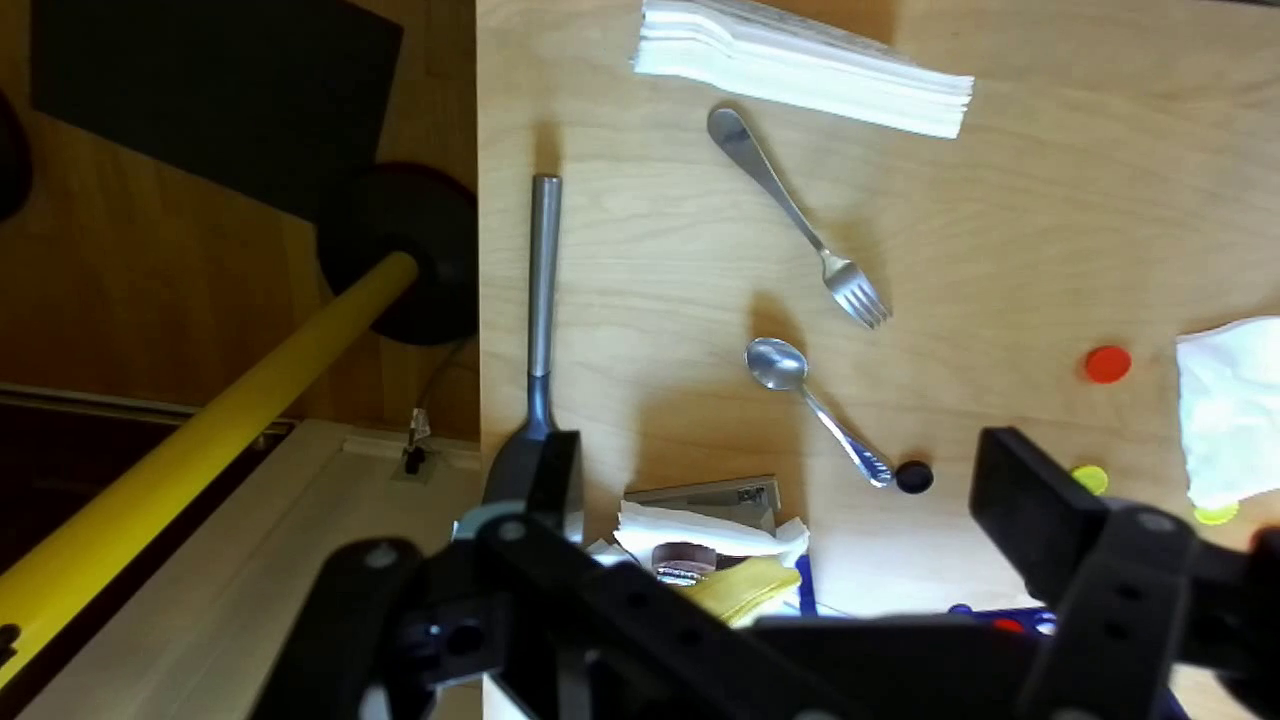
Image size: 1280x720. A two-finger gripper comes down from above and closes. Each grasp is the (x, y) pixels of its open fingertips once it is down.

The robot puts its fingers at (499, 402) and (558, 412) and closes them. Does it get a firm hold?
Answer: No

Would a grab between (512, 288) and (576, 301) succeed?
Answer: Yes

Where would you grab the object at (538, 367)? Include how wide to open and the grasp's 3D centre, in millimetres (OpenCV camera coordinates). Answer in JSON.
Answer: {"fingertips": [[520, 308], [567, 315]], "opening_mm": 39, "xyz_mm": [-82, -43, 597]}

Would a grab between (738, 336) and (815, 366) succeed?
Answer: Yes

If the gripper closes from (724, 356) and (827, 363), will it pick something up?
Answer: Yes

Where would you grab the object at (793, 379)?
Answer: [[736, 365], [816, 350]]

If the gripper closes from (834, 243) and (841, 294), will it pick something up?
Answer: No

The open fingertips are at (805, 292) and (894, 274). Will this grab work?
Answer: Yes

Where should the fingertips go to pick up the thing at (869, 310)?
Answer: [[817, 294], [870, 259]]

